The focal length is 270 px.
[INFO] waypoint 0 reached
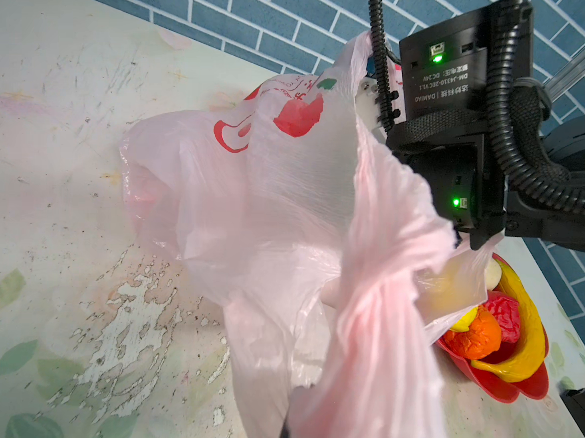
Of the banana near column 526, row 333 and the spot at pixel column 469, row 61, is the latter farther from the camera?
no
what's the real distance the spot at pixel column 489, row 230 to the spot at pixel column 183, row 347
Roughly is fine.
257mm
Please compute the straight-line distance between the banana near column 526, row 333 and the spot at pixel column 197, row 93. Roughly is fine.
587mm
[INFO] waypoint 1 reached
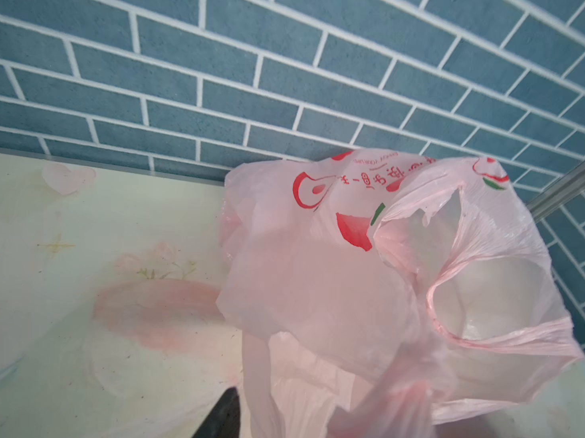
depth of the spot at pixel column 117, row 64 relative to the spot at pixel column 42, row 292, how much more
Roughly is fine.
52mm
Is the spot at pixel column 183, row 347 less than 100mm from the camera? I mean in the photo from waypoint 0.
no
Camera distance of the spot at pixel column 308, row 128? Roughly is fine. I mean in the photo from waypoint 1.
408mm
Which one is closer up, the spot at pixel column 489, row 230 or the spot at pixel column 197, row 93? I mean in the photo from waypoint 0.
the spot at pixel column 489, row 230
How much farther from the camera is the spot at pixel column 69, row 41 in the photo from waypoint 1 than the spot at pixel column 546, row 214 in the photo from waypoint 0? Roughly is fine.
178mm
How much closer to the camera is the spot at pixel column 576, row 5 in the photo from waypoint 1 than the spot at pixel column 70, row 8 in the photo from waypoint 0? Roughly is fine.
123mm
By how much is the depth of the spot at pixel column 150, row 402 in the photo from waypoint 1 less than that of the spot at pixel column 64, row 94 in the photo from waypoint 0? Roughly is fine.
114mm
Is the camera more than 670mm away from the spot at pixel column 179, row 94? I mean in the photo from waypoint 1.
no
